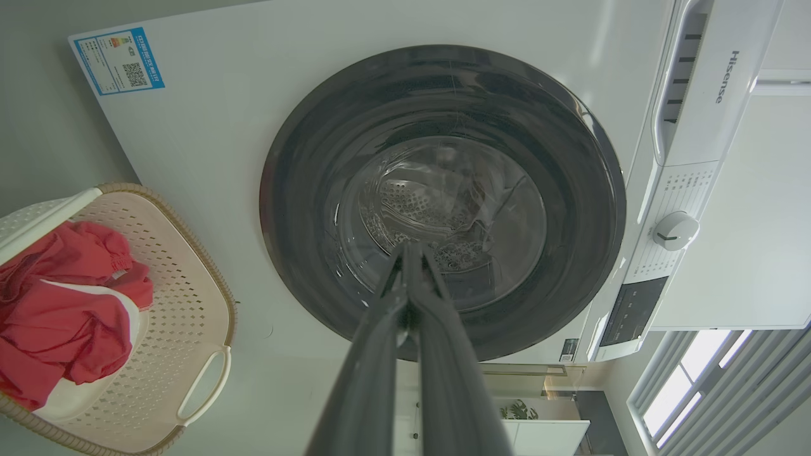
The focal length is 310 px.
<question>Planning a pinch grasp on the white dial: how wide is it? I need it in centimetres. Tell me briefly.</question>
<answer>The white dial measures 5.3 cm across.</answer>
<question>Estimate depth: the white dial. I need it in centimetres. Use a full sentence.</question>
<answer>The distance from the camera to the white dial comes out to 41.5 cm.</answer>
